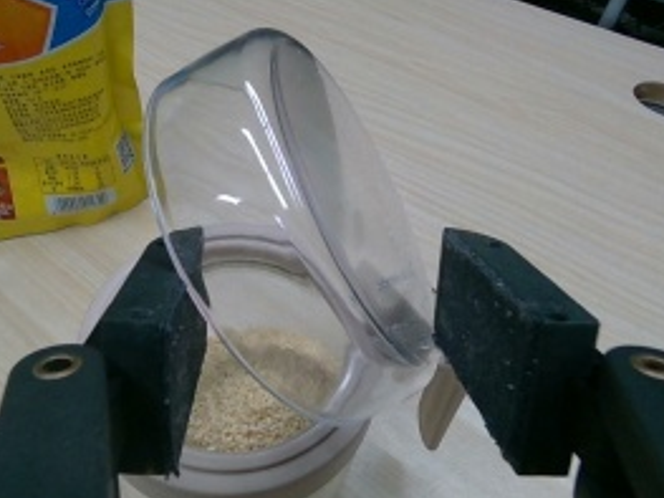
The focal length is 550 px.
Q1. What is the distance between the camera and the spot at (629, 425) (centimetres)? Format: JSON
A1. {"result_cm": 6.4}

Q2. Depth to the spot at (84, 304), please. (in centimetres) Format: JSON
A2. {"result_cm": 24.9}

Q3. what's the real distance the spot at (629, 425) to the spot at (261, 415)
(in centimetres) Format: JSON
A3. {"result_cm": 11.7}

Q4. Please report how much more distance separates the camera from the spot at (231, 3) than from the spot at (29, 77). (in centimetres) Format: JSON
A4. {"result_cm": 25.5}

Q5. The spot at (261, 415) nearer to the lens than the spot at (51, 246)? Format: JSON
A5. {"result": true}

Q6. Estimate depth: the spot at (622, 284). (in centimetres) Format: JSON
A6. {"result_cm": 30.1}

